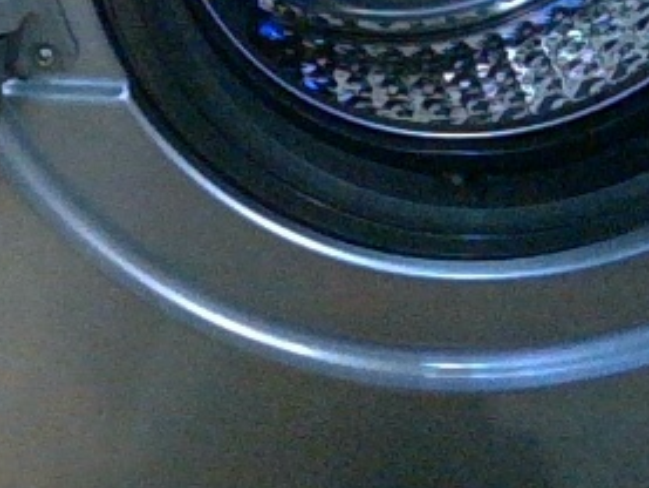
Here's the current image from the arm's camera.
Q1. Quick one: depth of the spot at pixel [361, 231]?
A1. 19.7 inches

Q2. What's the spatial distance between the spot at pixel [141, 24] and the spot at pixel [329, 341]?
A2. 8.3 inches

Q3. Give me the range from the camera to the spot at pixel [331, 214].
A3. 19.4 inches

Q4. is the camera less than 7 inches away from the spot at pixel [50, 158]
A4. no

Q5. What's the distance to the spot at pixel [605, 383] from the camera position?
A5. 21.8 inches

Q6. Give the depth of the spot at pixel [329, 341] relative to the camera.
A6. 20.9 inches

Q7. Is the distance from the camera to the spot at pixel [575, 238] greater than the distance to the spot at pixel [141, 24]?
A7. yes

